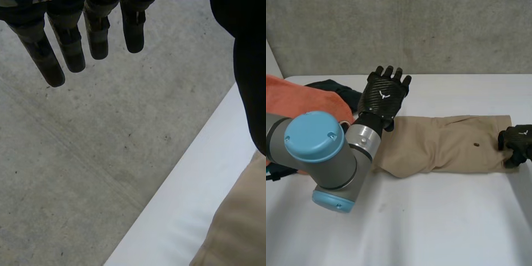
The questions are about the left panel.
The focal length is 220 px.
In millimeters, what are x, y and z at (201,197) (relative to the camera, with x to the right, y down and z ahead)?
(128, 119, 396)

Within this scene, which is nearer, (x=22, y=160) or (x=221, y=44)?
(x=22, y=160)

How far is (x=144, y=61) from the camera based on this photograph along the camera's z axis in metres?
0.717

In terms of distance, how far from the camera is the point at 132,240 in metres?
0.512

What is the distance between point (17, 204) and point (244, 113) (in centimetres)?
59.1

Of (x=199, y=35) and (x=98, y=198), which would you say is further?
(x=199, y=35)

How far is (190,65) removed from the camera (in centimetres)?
76.9

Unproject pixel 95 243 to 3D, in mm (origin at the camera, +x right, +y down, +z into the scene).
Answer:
(-97, 284, 557)

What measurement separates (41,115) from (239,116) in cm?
51.1

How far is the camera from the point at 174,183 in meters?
0.556

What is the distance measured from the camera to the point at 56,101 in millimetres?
609

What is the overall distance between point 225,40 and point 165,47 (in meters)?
0.276

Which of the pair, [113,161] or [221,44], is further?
[221,44]

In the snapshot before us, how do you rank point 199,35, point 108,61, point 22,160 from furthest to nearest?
point 199,35, point 108,61, point 22,160

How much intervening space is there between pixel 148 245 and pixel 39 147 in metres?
0.360

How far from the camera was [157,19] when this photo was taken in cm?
77.2

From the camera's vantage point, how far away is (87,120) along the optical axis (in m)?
0.622

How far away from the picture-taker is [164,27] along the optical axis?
77.2 cm

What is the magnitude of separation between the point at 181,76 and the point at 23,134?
52.7 centimetres

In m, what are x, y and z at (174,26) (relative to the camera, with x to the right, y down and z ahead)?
(0.153, -0.389, 0.787)

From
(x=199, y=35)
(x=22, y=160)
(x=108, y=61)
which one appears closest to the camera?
(x=22, y=160)

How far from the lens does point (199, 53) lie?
0.794 meters

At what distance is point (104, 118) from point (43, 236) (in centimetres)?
34.0
